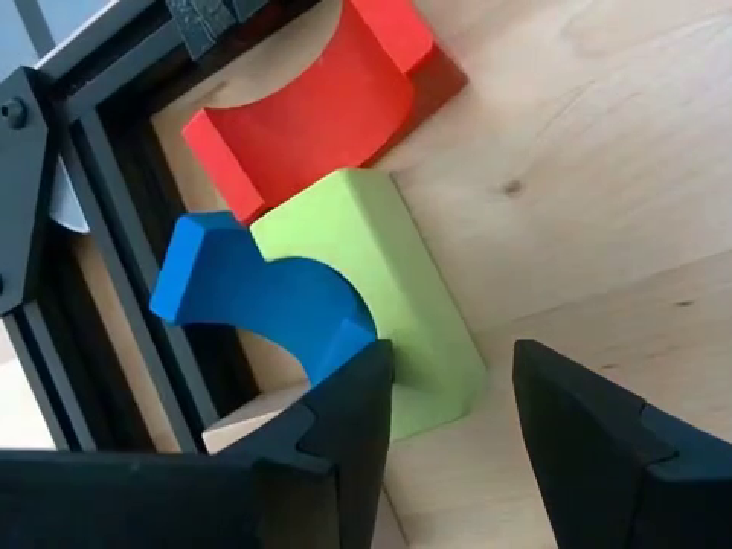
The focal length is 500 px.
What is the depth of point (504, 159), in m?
0.122
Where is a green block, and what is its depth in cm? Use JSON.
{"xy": [388, 290], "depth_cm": 10.8}
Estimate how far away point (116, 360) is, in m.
0.178
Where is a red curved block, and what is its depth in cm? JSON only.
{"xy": [311, 105], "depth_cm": 12.7}
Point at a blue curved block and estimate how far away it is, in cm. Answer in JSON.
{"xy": [258, 290], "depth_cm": 12.7}
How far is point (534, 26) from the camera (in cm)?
11.5
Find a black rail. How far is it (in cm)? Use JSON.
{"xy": [110, 229], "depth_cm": 14.6}
